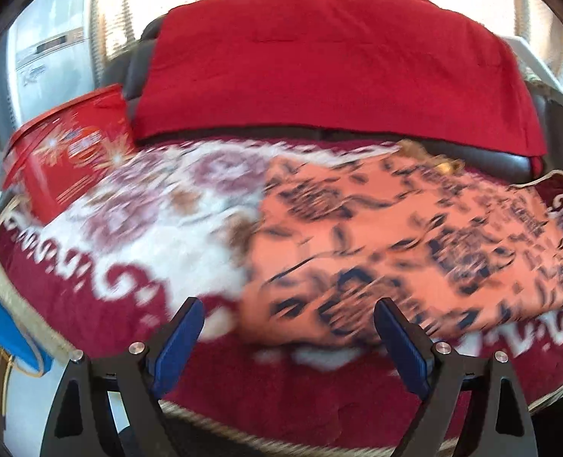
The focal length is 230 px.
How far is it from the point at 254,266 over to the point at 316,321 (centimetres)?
about 6.2 centimetres
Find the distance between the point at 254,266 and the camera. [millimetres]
about 175 millimetres
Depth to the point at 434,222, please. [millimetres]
about 195 millimetres
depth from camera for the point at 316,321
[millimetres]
about 151 millimetres
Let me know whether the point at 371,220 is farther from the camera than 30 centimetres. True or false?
false
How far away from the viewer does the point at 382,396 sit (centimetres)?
about 12.2 centimetres
